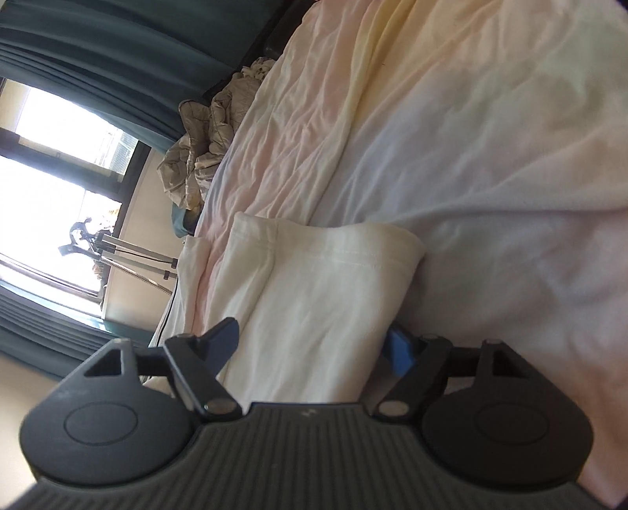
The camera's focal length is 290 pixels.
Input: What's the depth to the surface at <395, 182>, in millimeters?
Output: 186 mm from the camera.
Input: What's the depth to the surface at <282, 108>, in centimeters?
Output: I'd say 40.1 cm.
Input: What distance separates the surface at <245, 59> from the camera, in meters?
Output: Depth: 1.329 m.
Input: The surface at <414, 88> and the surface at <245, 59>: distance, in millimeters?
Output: About 1526 mm, straight-line.
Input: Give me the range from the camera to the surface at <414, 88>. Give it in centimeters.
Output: Estimated at 19.9 cm.
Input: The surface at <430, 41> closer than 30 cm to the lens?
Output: yes
